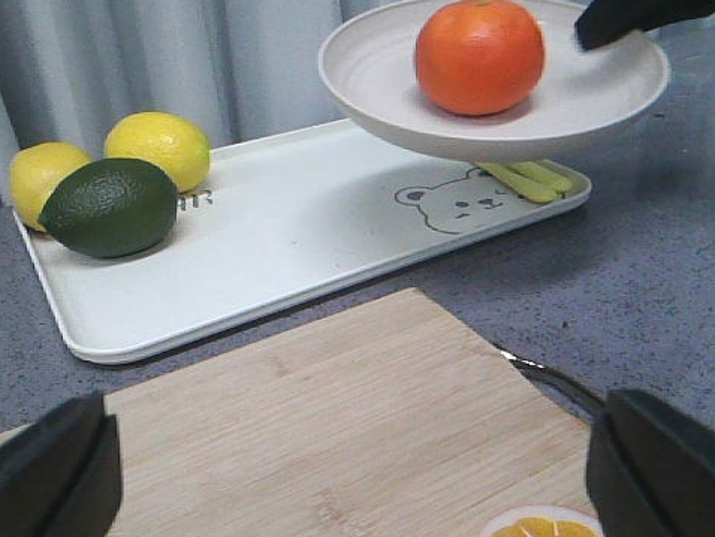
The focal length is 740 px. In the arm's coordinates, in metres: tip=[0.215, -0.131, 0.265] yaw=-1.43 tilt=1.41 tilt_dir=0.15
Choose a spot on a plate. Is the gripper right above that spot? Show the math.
Plate: at (593, 93)
Spot straight below the gripper: below the image
Offset right in the image ≈ 0.143 m
Offset up in the image ≈ 0.346 m
Image right, in the arm's axes = (cos(yaw), sin(yaw)) = (cos(-1.43), sin(-1.43)) = (0.140, -0.990)
Image up, in the arm's axes = (-sin(yaw), cos(yaw)) = (0.990, 0.140)
Move = offset right × image right + offset up × image up = 0.143 × (0.140, -0.990) + 0.346 × (0.990, 0.140) = (0.363, -0.093) m
New position = tip + move = (0.215, -0.131) + (0.363, -0.093) = (0.578, -0.224) m
Length of the move = √(0.363² + (-0.093)²) = 0.375 m
Lined up (within 0.02 m)? 0.375 ≥ 0.02, so no
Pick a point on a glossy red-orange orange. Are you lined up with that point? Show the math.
Glossy red-orange orange: at (479, 47)
Spot straight below the gripper: below the image
Offset right in the image ≈ 0.068 m
Offset up in the image ≈ 0.308 m
Image right, in the arm's axes = (cos(yaw), sin(yaw)) = (cos(-1.43), sin(-1.43)) = (0.140, -0.990)
Image up, in the arm's axes = (-sin(yaw), cos(yaw)) = (0.990, 0.140)
Move = offset right × image right + offset up × image up = 0.068 × (0.140, -0.990) + 0.308 × (0.990, 0.140) = (0.314, -0.024) m
New position = tip + move = (0.215, -0.131) + (0.314, -0.024) = (0.529, -0.155) m
Length of the move = √(0.314² + (-0.024)²) = 0.315 m
Lined up (within 0.02 m)? 0.315 ≥ 0.02, so no
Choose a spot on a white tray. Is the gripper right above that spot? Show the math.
White tray: at (307, 213)
Spot straight below the gripper: below the image
Offset right in the image ≈ -0.035 m
Offset up in the image ≈ 0.410 m
Image right, in the arm's axes = (cos(yaw), sin(yaw)) = (cos(-1.43), sin(-1.43)) = (0.140, -0.990)
Image up, in the arm's axes = (-sin(yaw), cos(yaw)) = (0.990, 0.140)
Move = offset right × image right + offset up × image up = -0.035 × (0.140, -0.990) + 0.410 × (0.990, 0.140) = (0.401, 0.092) m
New position = tip + move = (0.215, -0.131) + (0.401, 0.092) = (0.616, -0.039) m
Length of the move = √(0.401² + 0.092²) = 0.411 m
Lined up (within 0.02 m)? 0.411 ≥ 0.02, so no
